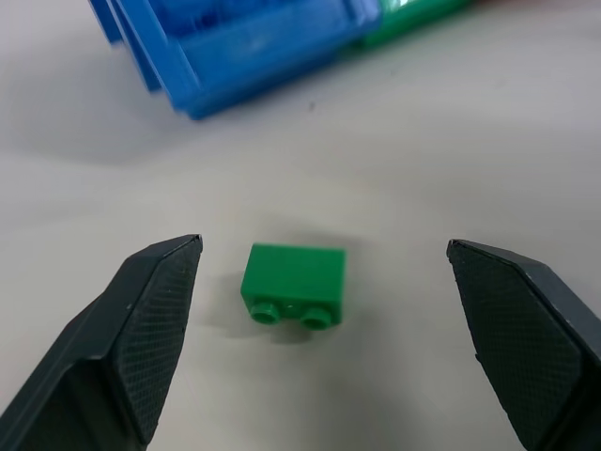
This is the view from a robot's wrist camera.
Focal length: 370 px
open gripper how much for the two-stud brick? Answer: 3.0 centimetres.
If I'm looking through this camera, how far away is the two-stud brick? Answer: 10.9 centimetres.
